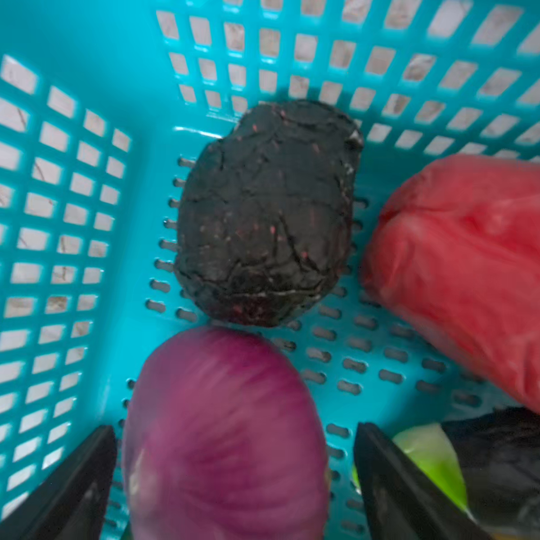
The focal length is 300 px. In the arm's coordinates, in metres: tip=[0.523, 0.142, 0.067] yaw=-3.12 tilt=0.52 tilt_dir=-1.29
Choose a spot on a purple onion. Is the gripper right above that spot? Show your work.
Purple onion: pixel (227, 435)
Spot straight below the gripper: (233, 439)
Error right in the picture ≈ 0.001 m
Error up in the picture ≈ 0.011 m
Picture right, in the arm's axes = (cos(yaw), sin(yaw)) = (cos(-3.12), sin(-3.12)) = (-1.000, -0.022)
Picture up, in the arm's axes = (-sin(yaw), cos(yaw)) = (0.022, -1.000)
Move = error right × picture right + error up × picture up = 0.001 × (-1.000, -0.022) + 0.011 × (0.022, -1.000) = (-0.001, -0.011) m
Target = tip + move = (0.523, 0.142) + (-0.001, -0.011) = (0.522, 0.131) m
Length of the move = √((-0.001)² + (-0.011)²) = 0.011 m
Lined up (within 0.02 m)? 0.011 < 0.02, so yes
